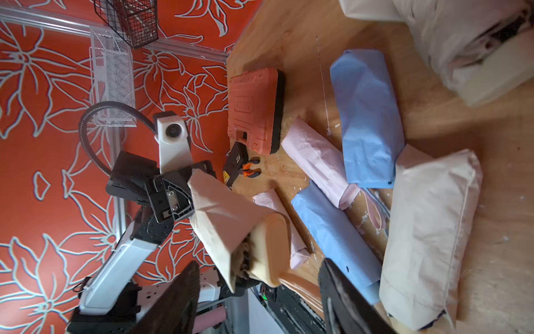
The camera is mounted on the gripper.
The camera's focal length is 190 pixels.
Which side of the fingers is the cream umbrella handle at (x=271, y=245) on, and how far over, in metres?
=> right by 0.007
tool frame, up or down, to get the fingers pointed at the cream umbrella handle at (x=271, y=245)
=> down
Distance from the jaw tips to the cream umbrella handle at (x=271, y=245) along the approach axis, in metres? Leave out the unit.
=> 0.033
